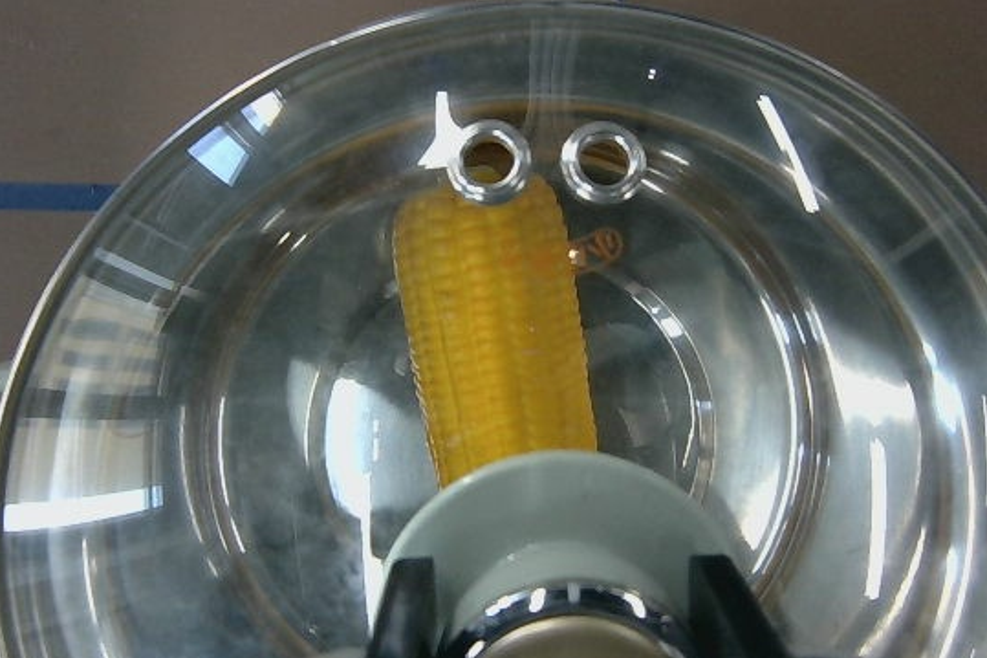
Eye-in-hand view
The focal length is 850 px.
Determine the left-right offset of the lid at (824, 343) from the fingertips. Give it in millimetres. right: 83mm
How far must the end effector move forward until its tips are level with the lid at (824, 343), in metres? 0.089m
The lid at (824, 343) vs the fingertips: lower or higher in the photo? higher
